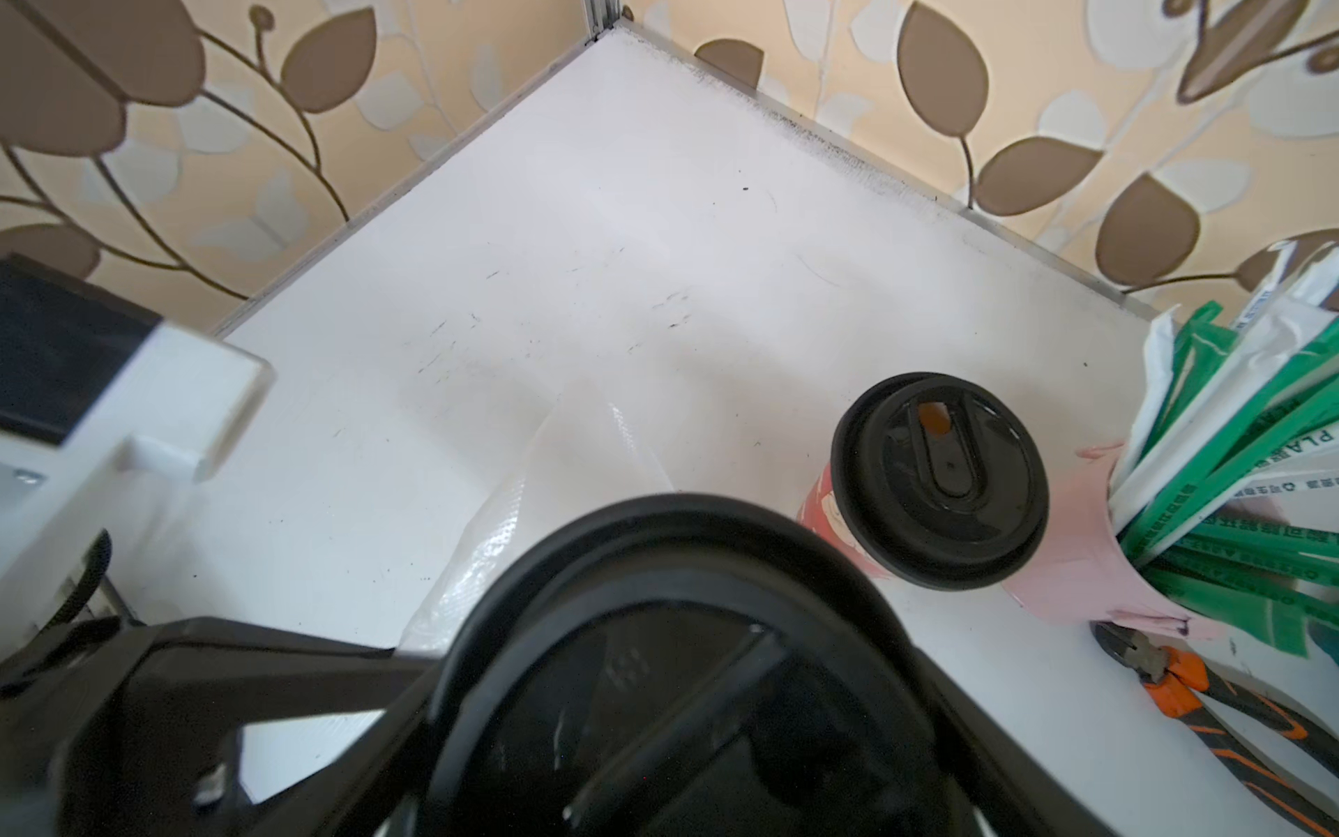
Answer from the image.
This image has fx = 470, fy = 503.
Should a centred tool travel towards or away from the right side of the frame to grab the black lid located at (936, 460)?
Towards.
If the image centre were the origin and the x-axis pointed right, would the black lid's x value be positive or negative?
Positive.
